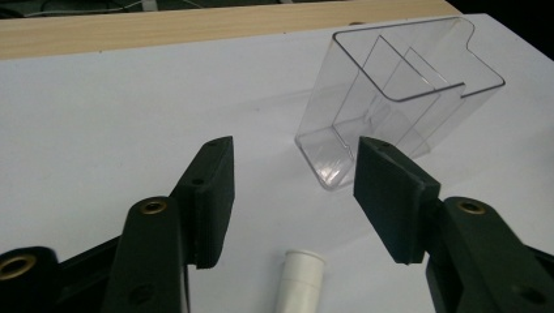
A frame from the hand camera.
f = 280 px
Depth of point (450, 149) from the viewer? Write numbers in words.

twenty-eight centimetres

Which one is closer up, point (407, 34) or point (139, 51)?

point (407, 34)

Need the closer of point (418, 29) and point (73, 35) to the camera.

point (418, 29)

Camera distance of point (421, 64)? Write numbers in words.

twenty-three centimetres

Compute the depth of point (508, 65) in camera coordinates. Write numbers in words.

forty centimetres

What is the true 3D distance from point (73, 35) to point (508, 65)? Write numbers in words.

fifty-six centimetres

